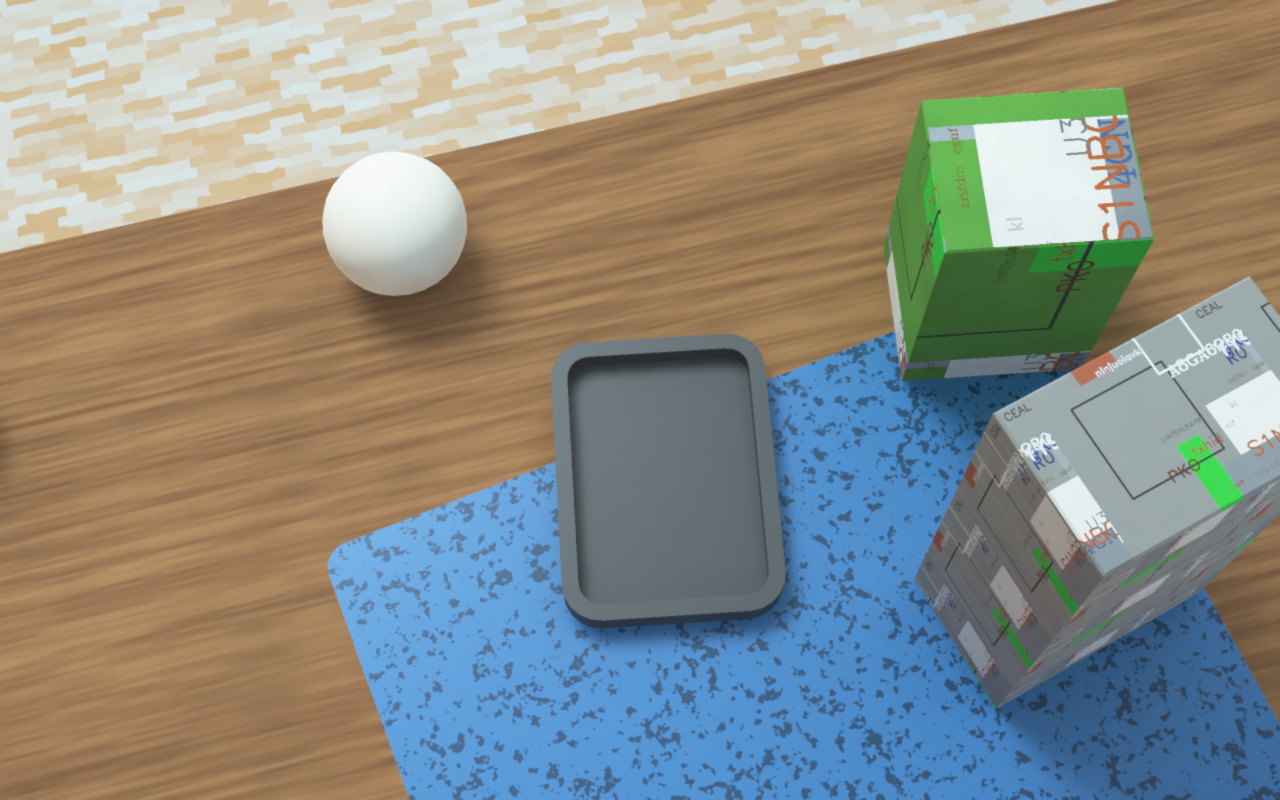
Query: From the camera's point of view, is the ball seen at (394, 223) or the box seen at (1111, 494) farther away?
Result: Looks like the ball.
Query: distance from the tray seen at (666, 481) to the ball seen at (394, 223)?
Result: ~14.4 centimeters
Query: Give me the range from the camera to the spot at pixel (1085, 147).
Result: About 61.9 centimeters from the camera.
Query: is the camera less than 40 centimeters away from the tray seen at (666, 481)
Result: Nope.
